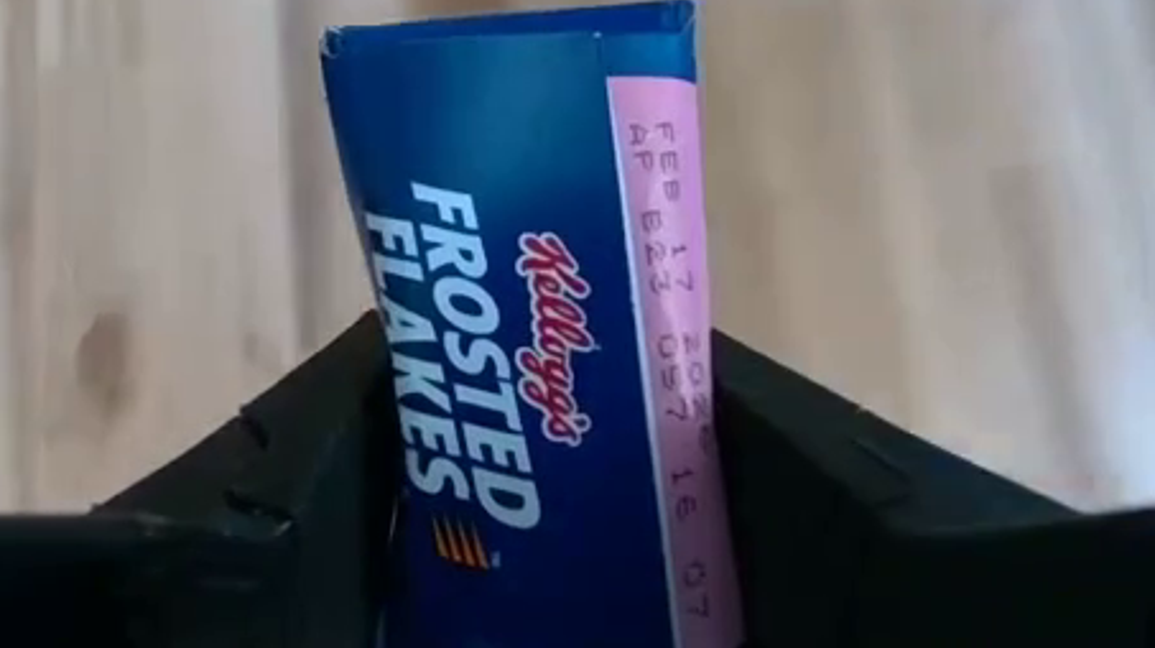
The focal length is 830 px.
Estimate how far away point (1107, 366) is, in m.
0.30
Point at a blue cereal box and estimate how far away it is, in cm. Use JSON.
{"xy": [518, 133], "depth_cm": 7.5}
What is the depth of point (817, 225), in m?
0.31
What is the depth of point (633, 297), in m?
0.07
